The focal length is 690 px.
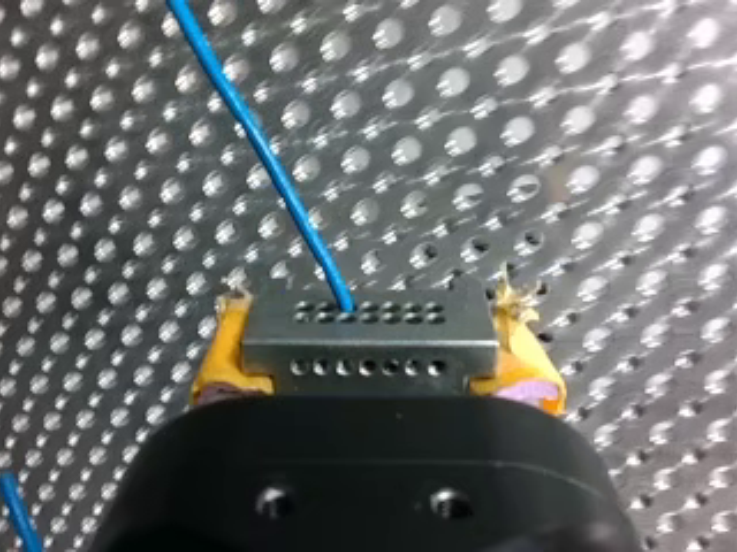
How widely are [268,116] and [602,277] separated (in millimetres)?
137

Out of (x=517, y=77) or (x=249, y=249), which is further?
(x=249, y=249)

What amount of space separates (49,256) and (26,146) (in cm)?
4.9

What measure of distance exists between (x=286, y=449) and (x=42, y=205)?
0.871 feet

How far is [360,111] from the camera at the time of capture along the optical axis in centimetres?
25.2

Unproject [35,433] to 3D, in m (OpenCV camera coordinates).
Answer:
(-0.169, 0.080, 0.351)

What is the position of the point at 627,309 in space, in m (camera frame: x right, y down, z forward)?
(0.094, 0.012, 0.251)

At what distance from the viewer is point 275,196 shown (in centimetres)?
27.2

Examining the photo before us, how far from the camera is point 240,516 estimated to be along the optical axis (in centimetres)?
7.2

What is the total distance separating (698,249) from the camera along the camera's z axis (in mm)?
238

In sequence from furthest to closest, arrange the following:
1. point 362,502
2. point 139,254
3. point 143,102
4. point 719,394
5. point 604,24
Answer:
point 139,254 > point 143,102 > point 719,394 > point 604,24 > point 362,502

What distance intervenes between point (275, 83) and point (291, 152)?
1.02 inches

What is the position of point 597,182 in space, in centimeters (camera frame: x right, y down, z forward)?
(7.9, -3.2, 23.9)

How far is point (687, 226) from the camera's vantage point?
0.24 meters

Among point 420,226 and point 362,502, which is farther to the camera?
point 420,226

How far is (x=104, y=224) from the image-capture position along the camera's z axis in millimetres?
298

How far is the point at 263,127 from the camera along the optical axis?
0.868 feet

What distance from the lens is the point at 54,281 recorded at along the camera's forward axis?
0.32 metres

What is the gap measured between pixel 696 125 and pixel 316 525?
20.4cm

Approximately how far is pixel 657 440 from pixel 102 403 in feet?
0.82

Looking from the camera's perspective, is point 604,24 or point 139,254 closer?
point 604,24

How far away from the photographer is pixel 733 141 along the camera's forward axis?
224 mm

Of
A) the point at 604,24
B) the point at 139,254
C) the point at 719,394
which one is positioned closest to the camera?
the point at 604,24
